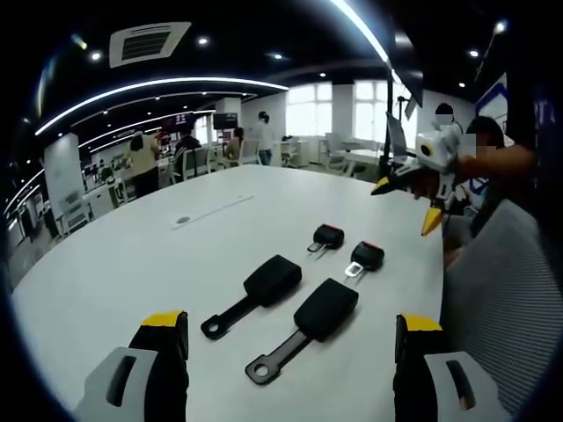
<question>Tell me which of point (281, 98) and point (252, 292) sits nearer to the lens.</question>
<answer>Point (252, 292)</answer>
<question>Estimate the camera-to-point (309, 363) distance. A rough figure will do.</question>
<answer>16 cm</answer>
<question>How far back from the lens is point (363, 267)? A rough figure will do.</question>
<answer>29 cm</answer>
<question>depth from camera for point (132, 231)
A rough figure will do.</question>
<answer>43 cm</answer>
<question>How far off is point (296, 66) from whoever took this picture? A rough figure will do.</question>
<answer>339 cm</answer>
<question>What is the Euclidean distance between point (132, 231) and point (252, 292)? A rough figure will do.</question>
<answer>49 cm</answer>
